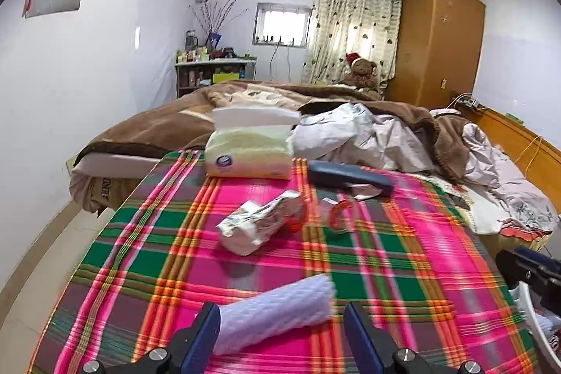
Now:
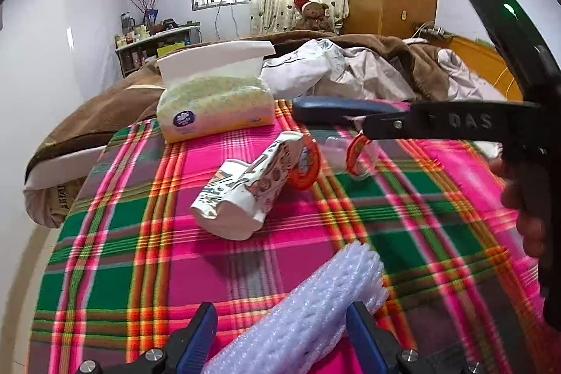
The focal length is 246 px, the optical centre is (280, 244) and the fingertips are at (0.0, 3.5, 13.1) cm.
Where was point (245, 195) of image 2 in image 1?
[251, 226]
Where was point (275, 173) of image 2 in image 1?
[276, 217]
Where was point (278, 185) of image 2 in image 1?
[276, 225]
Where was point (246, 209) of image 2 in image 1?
[250, 235]
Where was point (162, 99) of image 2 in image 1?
[210, 141]
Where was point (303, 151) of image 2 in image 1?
[299, 206]
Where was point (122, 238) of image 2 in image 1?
[163, 234]
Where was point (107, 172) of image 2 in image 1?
[157, 184]
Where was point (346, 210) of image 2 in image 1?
[321, 252]
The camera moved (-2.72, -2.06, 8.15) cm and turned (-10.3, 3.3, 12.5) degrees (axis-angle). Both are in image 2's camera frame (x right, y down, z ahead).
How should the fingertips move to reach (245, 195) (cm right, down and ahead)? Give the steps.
Same point in image 1: (251, 226)
Lens distortion: small
With the camera's turn undone = (251, 226) rotated by (10.3, -3.3, -12.5) degrees = (227, 189)
Shift in x = 227 - 245 = -18 px
Pixels from centre = 227 - 280 = -53 px
Depth = (focal length × move right - pixels from centre × move ahead) / shift = (246 × (-2.72) - (-53) × 8.15) / (-18) = (-669.12 - (-431.95)) / (-18) = -237.17 / (-18) = 13.2 cm
Right of the camera = (x - centre x) × depth / focal length = (245 - 280) × 13.2 / 246 = -1.9 cm
Down from the camera = (y - centre y) × depth / focal length = (195 - 244) × 13.2 / 246 = -2.6 cm
From the fingertips = (right, down, depth) - fingertips = (-1.9, -2.6, 13.2) - (0.0, 3.5, 13.1) = (-1.9, -6.1, 0.1) cm
Would closing now pinch that exact spot? no
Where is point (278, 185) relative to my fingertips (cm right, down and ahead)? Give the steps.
Same point in image 1: (276, 225)
Lens distortion: small
With the camera's turn undone = (276, 225) rotated by (10.3, -3.3, -12.5) degrees = (252, 183)
Shift in x = 252 - 278 = -26 px
Pixels from centre = 252 - 280 = -28 px
Depth = (focal length × move right - pixels from centre × move ahead) / shift = (246 × (-2.72) - (-28) × 8.15) / (-26) = (-669.12 - (-228.2)) / (-26) = -440.92 / (-26) = 17.0 cm
Right of the camera = (x - centre x) × depth / focal length = (278 - 280) × 17.0 / 246 = -0.1 cm
Down from the camera = (y - centre y) × depth / focal length = (185 - 244) × 17.0 / 246 = -4.1 cm
From the fingertips = (right, down, depth) - fingertips = (-0.1, -4.1, 17.0) - (0.0, 3.5, 13.1) = (-0.1, -7.6, 3.9) cm
Would closing now pinch that exact spot? no
